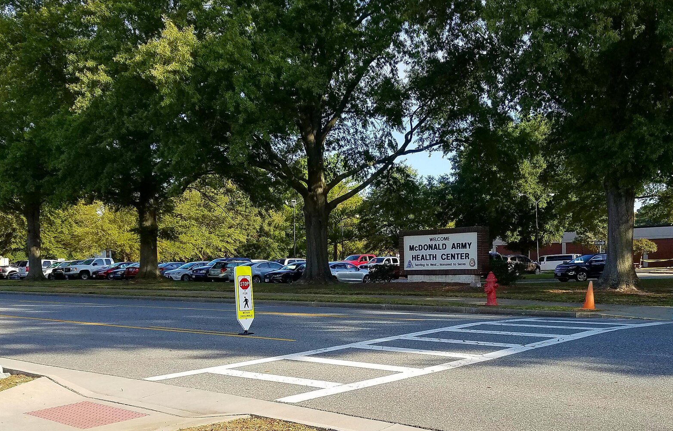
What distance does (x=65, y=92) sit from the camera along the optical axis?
3454cm

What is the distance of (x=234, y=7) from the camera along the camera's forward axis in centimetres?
2420

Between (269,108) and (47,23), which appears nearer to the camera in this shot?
(269,108)

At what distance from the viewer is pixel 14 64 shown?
3325cm

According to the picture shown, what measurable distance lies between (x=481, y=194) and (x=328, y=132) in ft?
80.1

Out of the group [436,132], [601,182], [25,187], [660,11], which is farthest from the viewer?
[25,187]

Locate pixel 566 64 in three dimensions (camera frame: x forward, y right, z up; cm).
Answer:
(2007, 722, 473)

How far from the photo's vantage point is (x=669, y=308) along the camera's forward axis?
17030 mm

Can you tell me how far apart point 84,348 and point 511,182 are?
26.8m

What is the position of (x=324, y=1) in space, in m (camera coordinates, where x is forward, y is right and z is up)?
(25.25, -0.46, 8.40)

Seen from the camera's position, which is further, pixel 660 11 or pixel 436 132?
pixel 436 132

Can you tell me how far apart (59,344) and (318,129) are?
1925 centimetres

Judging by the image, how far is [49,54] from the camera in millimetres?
34000

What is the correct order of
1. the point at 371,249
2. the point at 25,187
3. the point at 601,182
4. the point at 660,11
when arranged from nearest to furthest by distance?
the point at 660,11 < the point at 601,182 < the point at 25,187 < the point at 371,249

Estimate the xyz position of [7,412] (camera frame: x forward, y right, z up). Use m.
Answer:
(7.10, -3.64, -2.19)

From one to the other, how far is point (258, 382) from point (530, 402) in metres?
3.45

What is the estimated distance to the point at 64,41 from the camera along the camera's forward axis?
104 ft

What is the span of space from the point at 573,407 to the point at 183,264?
45331 millimetres

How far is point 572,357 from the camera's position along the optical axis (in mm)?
9519

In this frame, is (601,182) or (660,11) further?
(601,182)

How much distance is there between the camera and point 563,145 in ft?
76.2

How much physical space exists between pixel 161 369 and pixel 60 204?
98.2ft

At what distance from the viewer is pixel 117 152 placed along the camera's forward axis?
101ft
